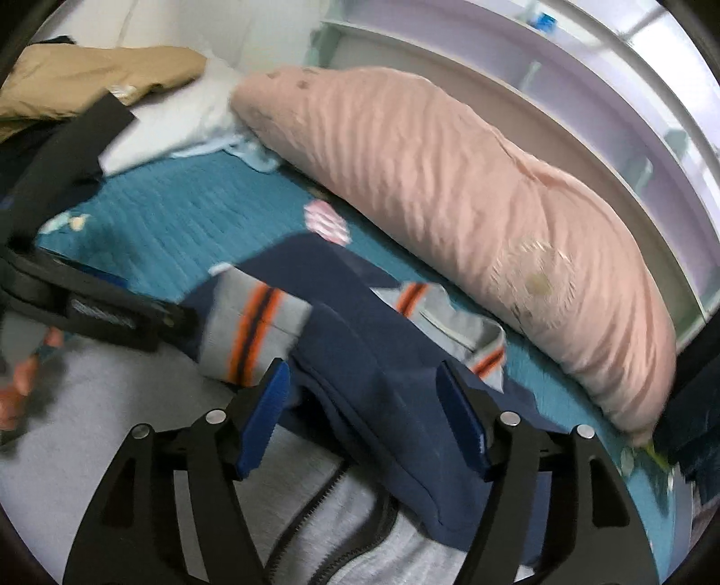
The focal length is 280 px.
1. Let me know the depth of pixel (289, 417). Use m.
0.182 m.
2. Let me know the depth of pixel (511, 289). Use m.
0.317 m.
3. Let me know the depth of pixel (384, 220). Use m.
0.368 m.
4. Let me know the depth of pixel (197, 428). Use m.
0.063 m.
5. Let me know the depth of pixel (186, 443). Use m.
0.062 m.
